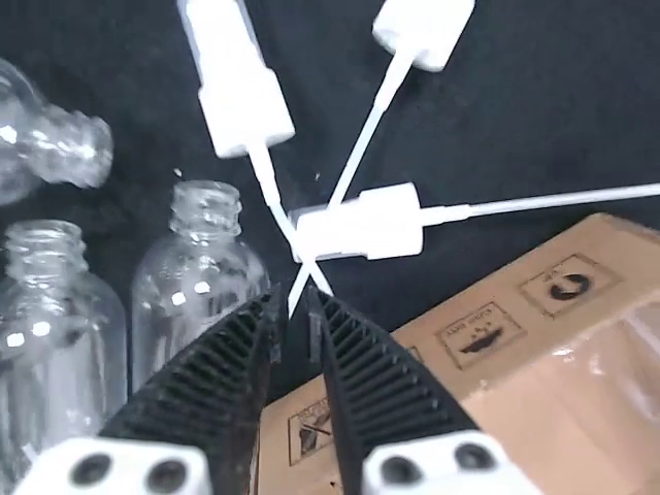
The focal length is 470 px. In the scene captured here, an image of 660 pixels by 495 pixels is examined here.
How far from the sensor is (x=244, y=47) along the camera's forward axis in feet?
0.430

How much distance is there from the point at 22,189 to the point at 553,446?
0.748 ft

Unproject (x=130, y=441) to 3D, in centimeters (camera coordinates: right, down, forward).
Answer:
(-3.3, 3.4, 8.0)

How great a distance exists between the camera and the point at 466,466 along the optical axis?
0.077 meters

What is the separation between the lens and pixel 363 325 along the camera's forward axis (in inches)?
4.55

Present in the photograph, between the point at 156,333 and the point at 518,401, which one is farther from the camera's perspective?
the point at 518,401

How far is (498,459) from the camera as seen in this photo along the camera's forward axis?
7.5 centimetres

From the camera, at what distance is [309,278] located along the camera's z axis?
0.167 metres

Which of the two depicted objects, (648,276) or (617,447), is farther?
(617,447)

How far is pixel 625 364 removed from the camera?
7.67 inches

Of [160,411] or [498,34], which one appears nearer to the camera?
[160,411]

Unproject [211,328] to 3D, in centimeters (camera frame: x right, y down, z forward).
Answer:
(-2.7, 2.1, 11.3)

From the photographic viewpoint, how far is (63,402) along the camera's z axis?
0.487 ft

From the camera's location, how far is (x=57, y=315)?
14.1cm

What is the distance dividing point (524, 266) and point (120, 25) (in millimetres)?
154

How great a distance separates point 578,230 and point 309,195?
0.097 metres

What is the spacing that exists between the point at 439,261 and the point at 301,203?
57mm
